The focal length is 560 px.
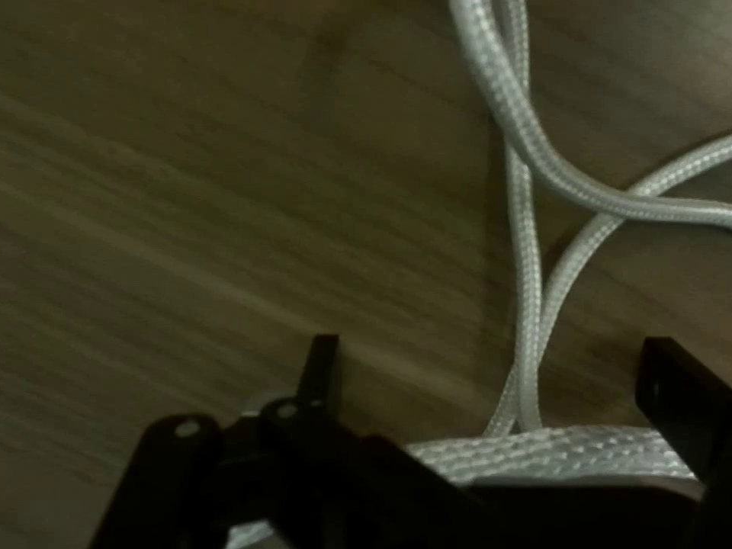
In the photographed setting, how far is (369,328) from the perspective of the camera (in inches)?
6.37

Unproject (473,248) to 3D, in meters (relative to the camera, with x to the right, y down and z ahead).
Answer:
(0.030, -0.007, 0.154)

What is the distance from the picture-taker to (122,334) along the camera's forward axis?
164mm

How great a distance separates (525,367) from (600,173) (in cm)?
5.7

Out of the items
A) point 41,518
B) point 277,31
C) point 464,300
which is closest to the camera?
point 277,31

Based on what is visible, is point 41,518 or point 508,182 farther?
point 41,518

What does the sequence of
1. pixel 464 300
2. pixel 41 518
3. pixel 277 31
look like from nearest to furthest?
pixel 277 31, pixel 464 300, pixel 41 518

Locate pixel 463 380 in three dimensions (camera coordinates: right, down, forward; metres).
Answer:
(0.029, 0.032, 0.167)

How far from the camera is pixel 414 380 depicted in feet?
0.547

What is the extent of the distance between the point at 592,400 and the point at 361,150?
10.2 cm

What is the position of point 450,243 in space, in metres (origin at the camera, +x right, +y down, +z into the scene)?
(0.023, -0.009, 0.154)

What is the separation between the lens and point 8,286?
16.0 cm

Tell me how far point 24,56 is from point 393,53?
0.091 meters

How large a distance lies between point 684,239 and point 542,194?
0.140ft

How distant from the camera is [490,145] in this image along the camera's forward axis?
0.478 feet

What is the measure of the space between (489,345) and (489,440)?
0.028 meters

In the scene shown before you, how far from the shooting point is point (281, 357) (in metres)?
0.165

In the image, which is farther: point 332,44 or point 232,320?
point 232,320

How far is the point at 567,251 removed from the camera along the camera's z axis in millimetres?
151

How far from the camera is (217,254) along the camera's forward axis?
0.512 ft

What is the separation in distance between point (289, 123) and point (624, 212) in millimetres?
88

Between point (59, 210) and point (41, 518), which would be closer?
point (59, 210)

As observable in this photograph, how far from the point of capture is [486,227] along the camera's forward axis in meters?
0.152
